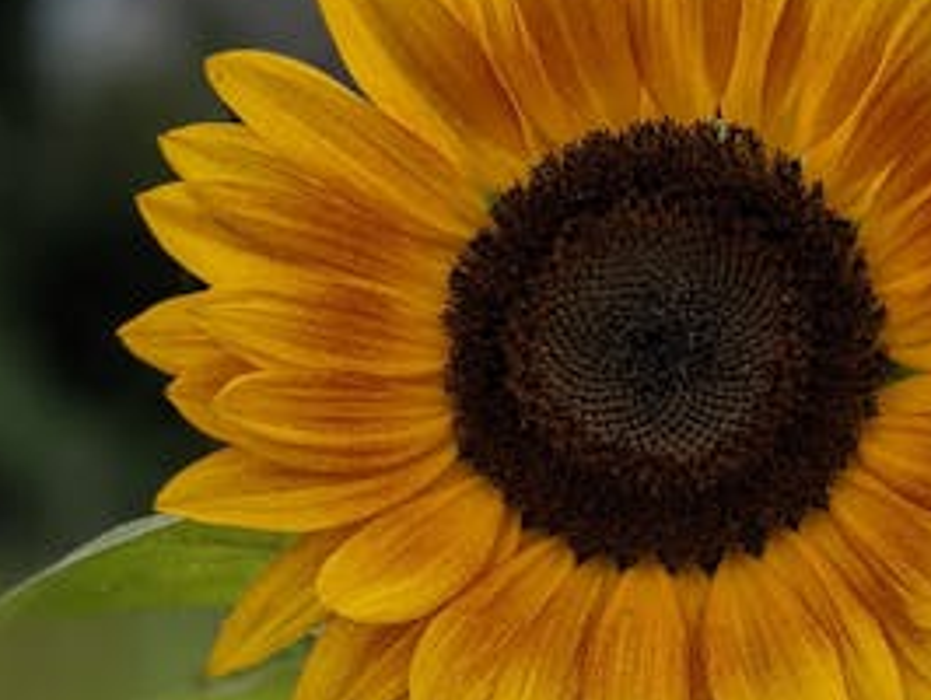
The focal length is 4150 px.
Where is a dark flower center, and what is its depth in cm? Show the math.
Position in the image: (663, 344)
Endpoints: (600, 554), (729, 127)
Apparent size = sqrt((729 - 600)^2 + (554 - 127)^2) = 446 px
Actual size ≈ 6.7 cm
Depth = focal length * actual size / apparent size = 4150 * 6.7 / 446 = 62.3 cm
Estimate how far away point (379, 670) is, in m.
0.598
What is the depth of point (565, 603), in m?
0.608
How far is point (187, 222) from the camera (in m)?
0.597
